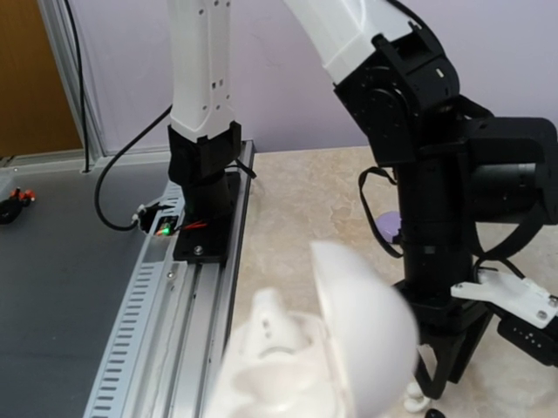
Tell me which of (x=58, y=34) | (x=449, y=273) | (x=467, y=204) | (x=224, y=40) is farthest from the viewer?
(x=58, y=34)

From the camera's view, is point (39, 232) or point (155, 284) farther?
point (39, 232)

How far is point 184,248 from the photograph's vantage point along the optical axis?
1.821 ft

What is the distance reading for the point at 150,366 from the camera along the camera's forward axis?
42.6 centimetres

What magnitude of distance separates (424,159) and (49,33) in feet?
2.12

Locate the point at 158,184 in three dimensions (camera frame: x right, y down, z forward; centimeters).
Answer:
(-18.9, -4.1, 70.9)

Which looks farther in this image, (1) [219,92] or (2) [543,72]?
(2) [543,72]

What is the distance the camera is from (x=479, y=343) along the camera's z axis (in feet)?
1.34

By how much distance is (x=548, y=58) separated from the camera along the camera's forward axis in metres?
0.69

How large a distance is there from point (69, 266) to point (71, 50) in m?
0.37

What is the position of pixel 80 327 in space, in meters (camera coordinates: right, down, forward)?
(-0.221, 0.135, 0.474)

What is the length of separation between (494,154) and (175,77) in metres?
0.34

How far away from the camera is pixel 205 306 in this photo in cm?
48.7

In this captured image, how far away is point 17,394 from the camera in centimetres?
40.3

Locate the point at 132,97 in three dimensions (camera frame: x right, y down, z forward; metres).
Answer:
(-0.251, -0.199, 0.755)

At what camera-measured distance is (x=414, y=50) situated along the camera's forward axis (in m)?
0.30

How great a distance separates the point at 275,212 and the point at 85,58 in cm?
43.0

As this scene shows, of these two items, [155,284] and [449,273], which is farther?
[155,284]

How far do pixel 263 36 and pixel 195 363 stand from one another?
51.1 centimetres

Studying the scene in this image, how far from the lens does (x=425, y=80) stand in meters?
0.29

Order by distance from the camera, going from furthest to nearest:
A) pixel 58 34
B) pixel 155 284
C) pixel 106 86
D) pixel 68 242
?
pixel 106 86
pixel 58 34
pixel 68 242
pixel 155 284

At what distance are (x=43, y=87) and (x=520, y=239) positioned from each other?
1285 mm

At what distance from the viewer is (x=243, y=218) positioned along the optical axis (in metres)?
0.62
